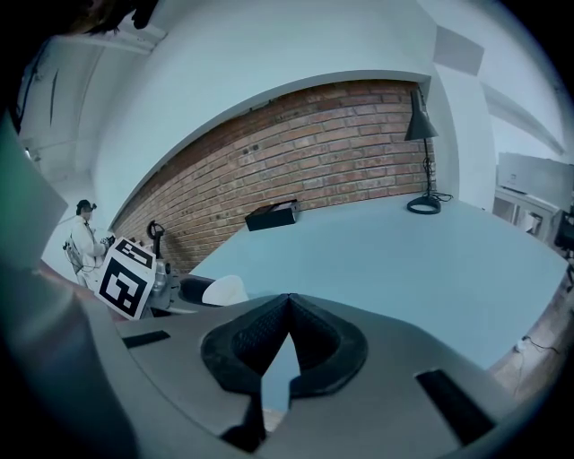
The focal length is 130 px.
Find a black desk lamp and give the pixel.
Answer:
[419,128]

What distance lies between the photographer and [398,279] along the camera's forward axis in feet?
0.689

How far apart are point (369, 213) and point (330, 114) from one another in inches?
22.17

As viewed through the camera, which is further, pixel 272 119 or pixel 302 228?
pixel 272 119

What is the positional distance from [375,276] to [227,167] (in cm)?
95.5

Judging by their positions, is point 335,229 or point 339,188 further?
point 339,188

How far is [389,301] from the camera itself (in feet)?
0.591

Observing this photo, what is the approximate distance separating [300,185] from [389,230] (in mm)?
536

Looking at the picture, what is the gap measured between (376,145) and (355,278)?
72.9 cm

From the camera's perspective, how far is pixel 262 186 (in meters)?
0.812

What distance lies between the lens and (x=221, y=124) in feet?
2.277

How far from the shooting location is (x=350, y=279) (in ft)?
0.841

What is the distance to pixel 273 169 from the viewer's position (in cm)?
76.1

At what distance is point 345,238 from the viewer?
16.16 inches

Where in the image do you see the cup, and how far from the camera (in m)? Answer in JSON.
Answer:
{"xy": [224, 290], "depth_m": 0.198}

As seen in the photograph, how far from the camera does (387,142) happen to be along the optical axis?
1.876 ft

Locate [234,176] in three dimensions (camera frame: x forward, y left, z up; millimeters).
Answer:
(821, 363, 341)

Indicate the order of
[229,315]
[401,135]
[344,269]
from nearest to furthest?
[229,315], [344,269], [401,135]

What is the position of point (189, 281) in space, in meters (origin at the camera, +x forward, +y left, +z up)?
(0.201, 0.179, -0.096)
